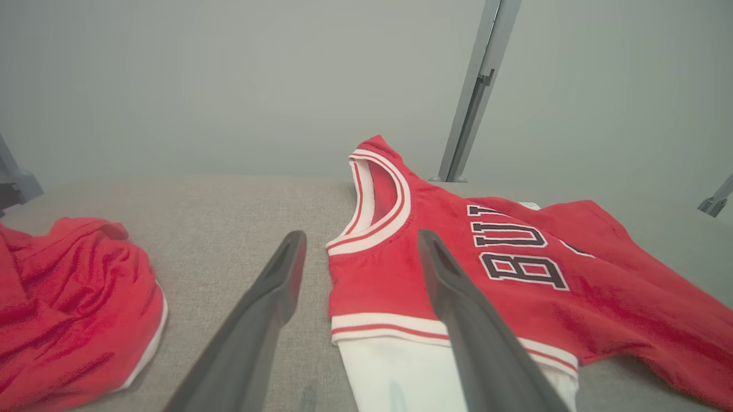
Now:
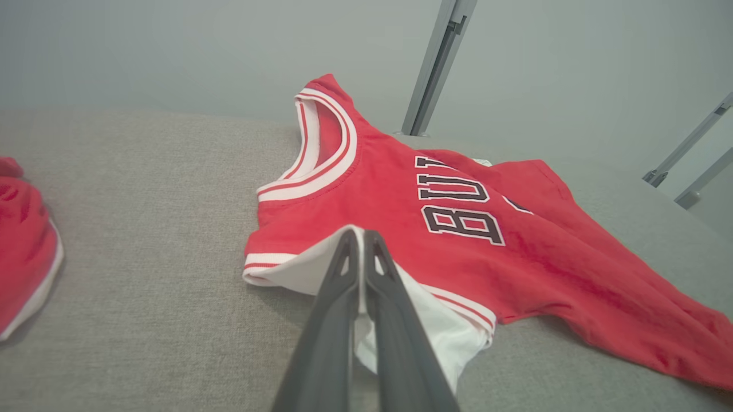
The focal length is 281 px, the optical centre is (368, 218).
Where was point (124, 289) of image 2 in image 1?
hidden
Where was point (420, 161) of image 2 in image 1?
[472, 210]
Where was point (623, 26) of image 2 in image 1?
[651, 62]
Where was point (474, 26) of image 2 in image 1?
[503, 77]
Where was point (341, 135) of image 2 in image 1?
[396, 190]
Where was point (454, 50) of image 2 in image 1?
[485, 100]
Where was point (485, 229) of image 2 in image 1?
[547, 274]
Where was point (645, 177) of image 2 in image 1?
[701, 206]
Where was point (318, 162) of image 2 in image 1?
[376, 216]
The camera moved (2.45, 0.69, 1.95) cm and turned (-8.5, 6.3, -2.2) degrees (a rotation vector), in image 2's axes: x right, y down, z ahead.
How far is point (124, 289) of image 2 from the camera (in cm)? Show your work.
In image 1: hidden, so can't triangulate
Depth ≈ 15.6 cm
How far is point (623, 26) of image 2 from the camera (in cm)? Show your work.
In image 1: (651, 62)
Lens distortion: too large to triangulate
Depth ≈ 61.9 cm
